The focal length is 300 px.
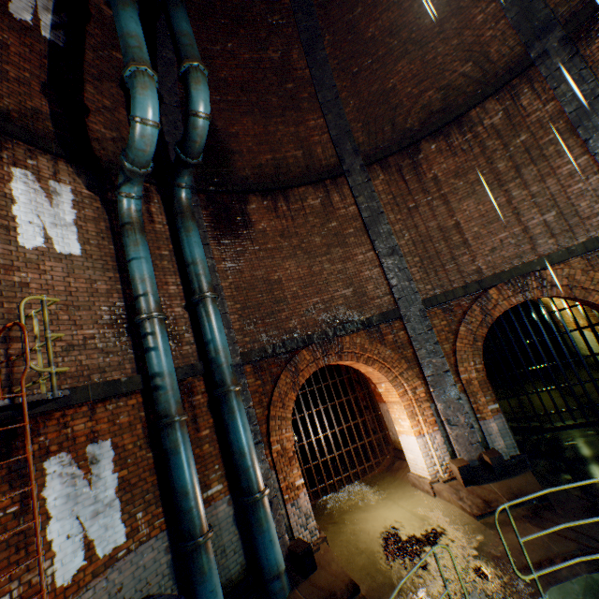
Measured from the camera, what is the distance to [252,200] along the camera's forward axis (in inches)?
363

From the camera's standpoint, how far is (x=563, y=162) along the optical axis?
749 cm

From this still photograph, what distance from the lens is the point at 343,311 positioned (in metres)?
8.84

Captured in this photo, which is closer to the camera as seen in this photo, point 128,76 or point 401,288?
point 128,76

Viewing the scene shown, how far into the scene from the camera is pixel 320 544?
6762mm

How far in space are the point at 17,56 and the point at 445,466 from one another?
13.3 m

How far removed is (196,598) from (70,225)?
22.8 ft

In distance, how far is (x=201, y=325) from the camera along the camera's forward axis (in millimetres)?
6734

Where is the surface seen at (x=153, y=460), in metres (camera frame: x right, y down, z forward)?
(-2.67, 2.92, 5.45)

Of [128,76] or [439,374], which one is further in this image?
[439,374]

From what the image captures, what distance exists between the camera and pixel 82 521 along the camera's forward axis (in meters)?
4.36

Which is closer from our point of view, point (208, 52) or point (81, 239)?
point (81, 239)

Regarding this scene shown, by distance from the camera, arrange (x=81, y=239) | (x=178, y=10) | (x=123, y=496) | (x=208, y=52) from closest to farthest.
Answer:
(x=123, y=496), (x=81, y=239), (x=178, y=10), (x=208, y=52)

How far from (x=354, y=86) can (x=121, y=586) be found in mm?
13379

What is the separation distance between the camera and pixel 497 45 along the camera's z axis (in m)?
8.24

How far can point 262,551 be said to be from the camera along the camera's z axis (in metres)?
5.67

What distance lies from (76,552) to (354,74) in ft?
43.6

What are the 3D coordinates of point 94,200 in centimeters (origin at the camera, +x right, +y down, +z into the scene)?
(-442, -212, 645)

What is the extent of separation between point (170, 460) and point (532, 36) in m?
12.7

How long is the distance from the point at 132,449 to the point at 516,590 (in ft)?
21.7

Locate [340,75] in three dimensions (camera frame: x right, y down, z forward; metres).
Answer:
(1.35, -7.43, 9.92)

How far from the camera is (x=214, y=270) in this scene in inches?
303

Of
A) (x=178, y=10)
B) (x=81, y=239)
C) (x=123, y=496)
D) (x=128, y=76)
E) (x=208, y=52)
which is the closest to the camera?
(x=123, y=496)
